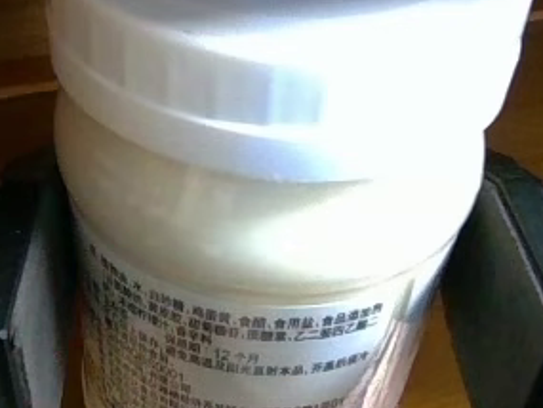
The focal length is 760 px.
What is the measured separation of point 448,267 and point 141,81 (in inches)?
2.04

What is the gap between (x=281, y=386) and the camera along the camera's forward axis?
8.3cm

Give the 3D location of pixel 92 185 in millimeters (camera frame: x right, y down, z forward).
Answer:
(-18, -2, 74)

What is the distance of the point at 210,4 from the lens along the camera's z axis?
0.062 metres

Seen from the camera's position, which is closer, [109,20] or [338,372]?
[109,20]

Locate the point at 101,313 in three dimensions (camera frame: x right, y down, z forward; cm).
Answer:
(-2.0, 1.3, 8.8)

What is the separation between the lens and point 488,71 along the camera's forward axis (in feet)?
0.227

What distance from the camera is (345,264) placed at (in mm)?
72

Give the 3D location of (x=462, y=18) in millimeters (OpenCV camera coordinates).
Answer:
(16, -16, 65)

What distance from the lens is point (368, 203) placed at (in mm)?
70

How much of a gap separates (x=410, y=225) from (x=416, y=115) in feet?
0.042

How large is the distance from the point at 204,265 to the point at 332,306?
0.045 ft

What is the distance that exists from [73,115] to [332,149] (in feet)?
0.091

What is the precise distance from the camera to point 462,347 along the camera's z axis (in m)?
0.095

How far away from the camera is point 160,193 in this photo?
2.71 inches

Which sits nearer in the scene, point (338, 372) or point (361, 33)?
point (361, 33)

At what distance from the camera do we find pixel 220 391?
0.277 ft

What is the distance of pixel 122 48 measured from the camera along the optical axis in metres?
0.062

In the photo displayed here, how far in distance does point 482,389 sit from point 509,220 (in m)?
0.020

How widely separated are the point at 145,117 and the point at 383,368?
4.3 centimetres
